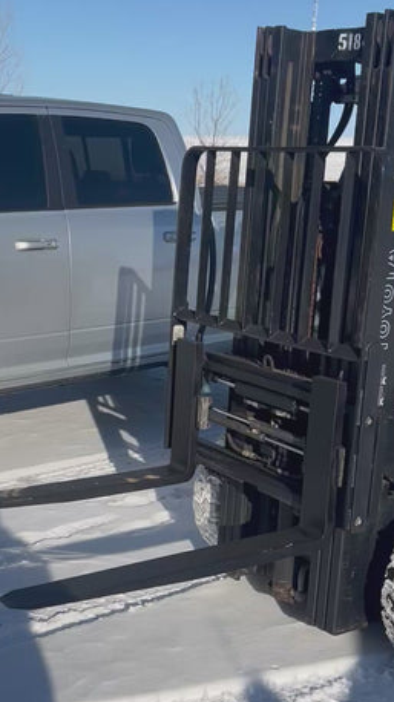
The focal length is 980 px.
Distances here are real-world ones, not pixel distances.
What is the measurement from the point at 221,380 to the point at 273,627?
109 cm

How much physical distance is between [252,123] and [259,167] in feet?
0.84

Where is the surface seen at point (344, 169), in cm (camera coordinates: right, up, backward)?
(53, 65, -356)

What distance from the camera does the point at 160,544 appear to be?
5.01 metres

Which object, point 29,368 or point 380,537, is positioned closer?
point 380,537

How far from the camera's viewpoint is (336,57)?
12.8ft

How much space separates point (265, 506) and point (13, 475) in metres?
2.16

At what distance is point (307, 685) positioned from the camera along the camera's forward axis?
374 centimetres

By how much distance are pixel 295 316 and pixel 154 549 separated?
64.5 inches

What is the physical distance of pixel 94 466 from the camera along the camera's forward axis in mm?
6225

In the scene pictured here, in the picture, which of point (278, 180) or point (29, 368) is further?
point (29, 368)

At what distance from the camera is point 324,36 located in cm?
398

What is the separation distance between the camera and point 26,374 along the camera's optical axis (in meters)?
6.08

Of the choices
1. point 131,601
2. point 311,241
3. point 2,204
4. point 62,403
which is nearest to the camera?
point 311,241

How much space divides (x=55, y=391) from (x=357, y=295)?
4.95m

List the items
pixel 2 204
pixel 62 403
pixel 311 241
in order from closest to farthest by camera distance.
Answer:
pixel 311 241, pixel 2 204, pixel 62 403

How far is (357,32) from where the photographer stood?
150 inches

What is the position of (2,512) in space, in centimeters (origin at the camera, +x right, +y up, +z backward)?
(-110, -91, -547)

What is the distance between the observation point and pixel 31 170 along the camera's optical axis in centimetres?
614

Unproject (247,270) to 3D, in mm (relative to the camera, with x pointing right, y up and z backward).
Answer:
(213, 337, -4154)

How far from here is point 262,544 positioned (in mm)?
3565

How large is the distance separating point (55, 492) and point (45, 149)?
9.38 feet

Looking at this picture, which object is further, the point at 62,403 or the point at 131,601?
the point at 62,403
